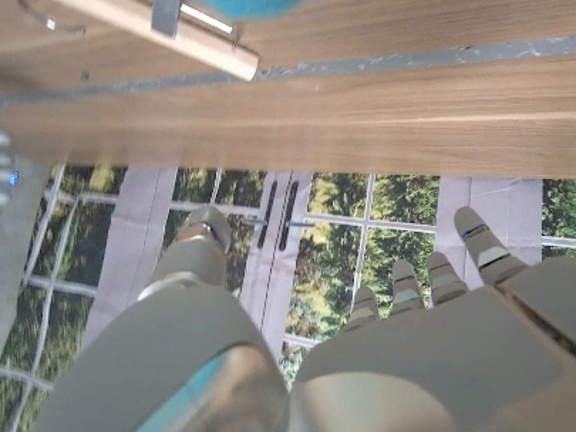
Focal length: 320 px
(1) Is the spot at pixel (303,284) out past 800 millimeters from the camera?
Solution: No.
(2) does the camera sit more than 800 millimeters from the spot at pixel (164,125)
Solution: No.
(3) Which is more close to camera, the spot at pixel (435,4) or the spot at pixel (293,105)?
Solution: spot at pixel (435,4)
(4) Let me know the depth of the spot at pixel (238,148). [millimeters]
Solution: 554
(5) Tell me if the spot at pixel (531,22) is nearer to the camera than 400 millimeters.
Solution: Yes.
(6) Could you check if the spot at pixel (258,316) is closer to the camera than 300 millimeters?
Solution: No.
(7) What distance is there between the spot at pixel (293,105) and the spot at pixel (164,125), in millimeters?
Solution: 253
